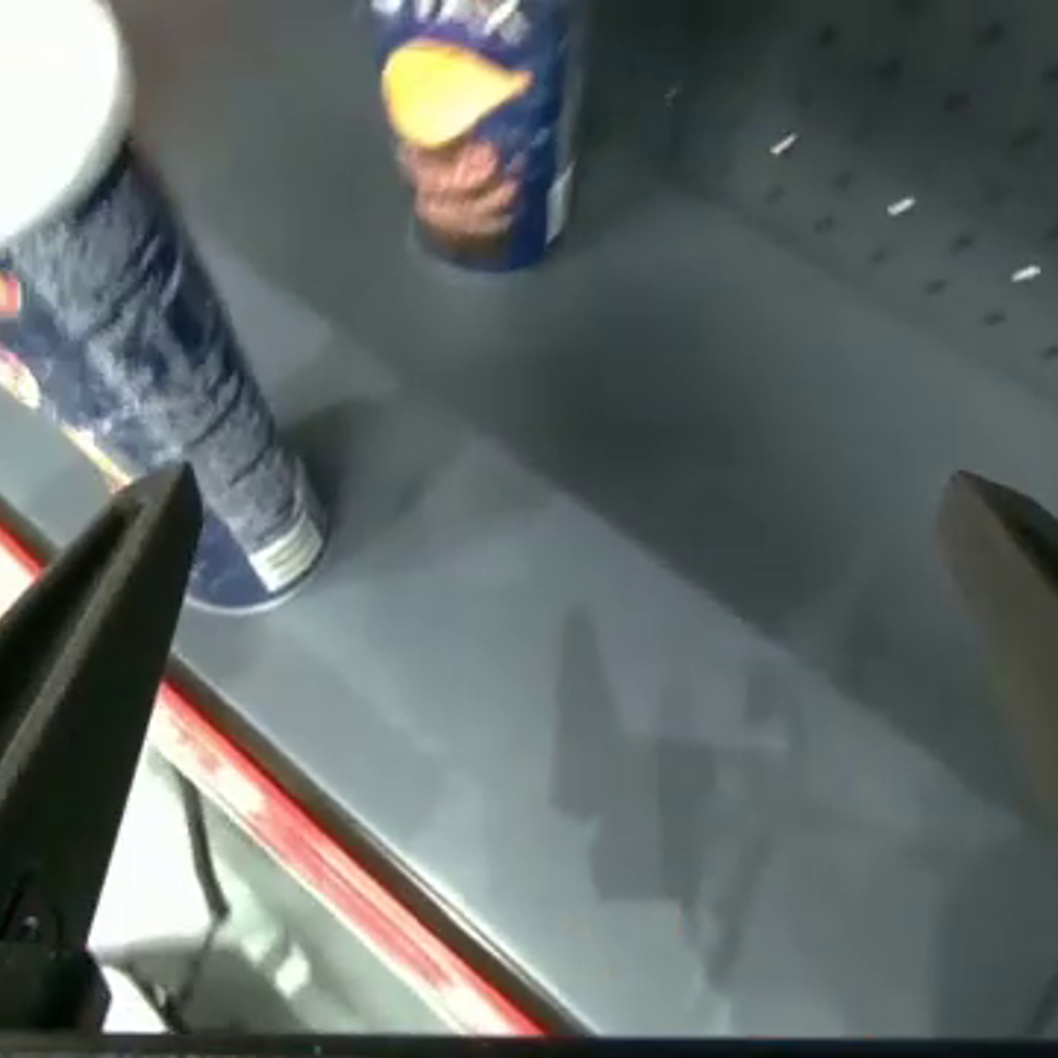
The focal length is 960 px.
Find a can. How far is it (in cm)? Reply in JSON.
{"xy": [483, 57], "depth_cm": 29.5}
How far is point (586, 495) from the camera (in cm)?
36.9
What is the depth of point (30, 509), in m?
0.37
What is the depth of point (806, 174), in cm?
38.4
